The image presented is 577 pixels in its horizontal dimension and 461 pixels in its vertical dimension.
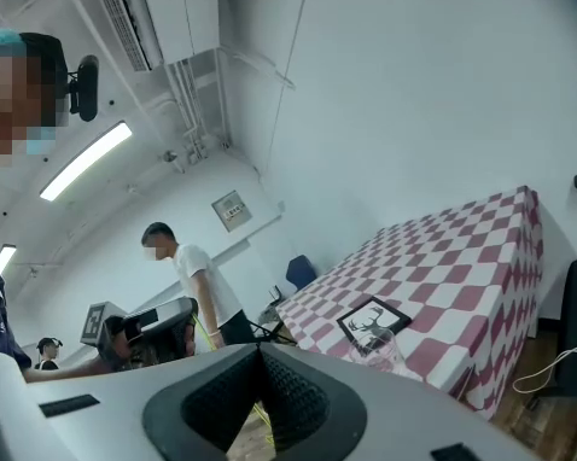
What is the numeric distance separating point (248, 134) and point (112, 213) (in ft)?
8.44

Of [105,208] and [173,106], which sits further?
[105,208]

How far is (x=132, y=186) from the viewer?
2102 millimetres

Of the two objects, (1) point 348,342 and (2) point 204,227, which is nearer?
(1) point 348,342

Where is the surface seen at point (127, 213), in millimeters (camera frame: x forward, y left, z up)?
(2379, 2669, 375)

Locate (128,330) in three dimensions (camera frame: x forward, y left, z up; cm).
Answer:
(16.8, 21.4, -13.2)

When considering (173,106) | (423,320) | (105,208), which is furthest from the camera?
(105,208)

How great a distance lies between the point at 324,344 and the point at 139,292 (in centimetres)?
307.5

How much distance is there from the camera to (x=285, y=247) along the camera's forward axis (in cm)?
292.9

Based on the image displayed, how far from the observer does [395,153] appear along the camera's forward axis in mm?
966

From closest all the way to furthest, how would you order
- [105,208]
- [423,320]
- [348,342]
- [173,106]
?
1. [423,320]
2. [348,342]
3. [173,106]
4. [105,208]

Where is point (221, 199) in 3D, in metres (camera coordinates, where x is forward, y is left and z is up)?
(2.825, 1.069, 0.517)

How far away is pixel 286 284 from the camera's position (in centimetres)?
282.8

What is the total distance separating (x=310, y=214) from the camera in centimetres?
229.9

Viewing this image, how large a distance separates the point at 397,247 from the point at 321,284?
454 mm

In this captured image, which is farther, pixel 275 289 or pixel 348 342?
pixel 275 289

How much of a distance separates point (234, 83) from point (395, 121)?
1875mm

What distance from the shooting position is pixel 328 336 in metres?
0.52

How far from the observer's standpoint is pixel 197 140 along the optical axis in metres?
2.45

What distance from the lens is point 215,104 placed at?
2215 mm

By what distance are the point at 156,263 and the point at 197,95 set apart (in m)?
2.47

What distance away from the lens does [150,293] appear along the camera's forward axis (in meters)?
2.26

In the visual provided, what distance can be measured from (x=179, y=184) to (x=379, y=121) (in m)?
2.91
